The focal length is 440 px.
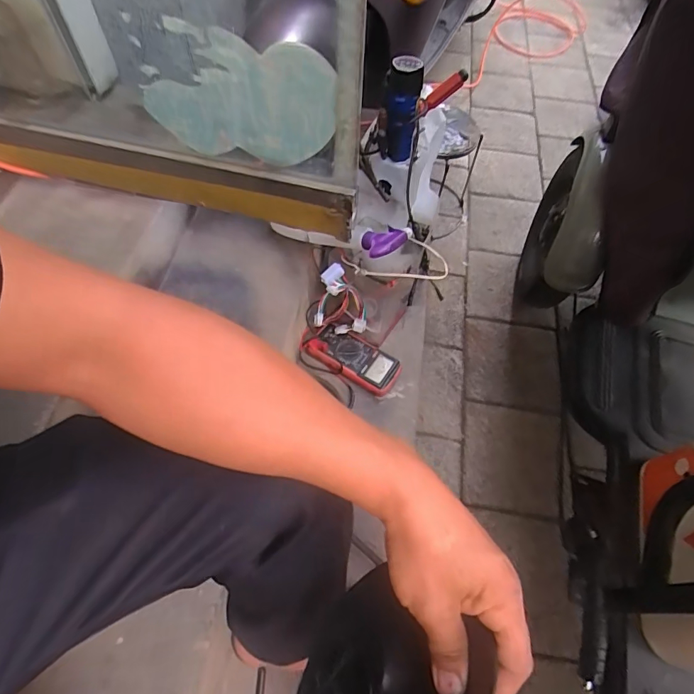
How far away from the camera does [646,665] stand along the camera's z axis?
24.54 inches

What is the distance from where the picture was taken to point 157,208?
76.6 centimetres

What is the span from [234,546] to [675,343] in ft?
3.011

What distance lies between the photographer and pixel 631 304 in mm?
834

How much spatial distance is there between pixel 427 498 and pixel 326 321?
0.635m

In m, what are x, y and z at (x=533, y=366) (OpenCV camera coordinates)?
(0.472, 0.049, 1.113)

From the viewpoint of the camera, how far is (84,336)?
9.82 inches

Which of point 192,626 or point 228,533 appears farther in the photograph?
point 192,626

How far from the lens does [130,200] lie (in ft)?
2.403

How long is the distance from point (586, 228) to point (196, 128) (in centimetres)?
76.9

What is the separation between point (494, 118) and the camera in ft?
5.255

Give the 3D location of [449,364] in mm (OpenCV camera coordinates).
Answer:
(259, 44, 1115)

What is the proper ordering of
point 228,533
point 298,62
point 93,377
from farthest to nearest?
point 298,62 → point 228,533 → point 93,377

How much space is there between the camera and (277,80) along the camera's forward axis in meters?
0.507

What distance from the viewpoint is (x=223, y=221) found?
2.891 feet

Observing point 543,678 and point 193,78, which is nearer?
point 193,78

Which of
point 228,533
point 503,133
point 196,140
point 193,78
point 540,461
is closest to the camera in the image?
point 228,533

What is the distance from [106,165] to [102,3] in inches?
18.20

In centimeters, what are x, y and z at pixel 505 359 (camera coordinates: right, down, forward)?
(40.7, 3.2, 113.0)

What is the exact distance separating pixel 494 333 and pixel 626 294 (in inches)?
14.16

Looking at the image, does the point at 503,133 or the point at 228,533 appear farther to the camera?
the point at 503,133

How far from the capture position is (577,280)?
0.973 metres

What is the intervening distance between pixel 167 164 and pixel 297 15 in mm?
635
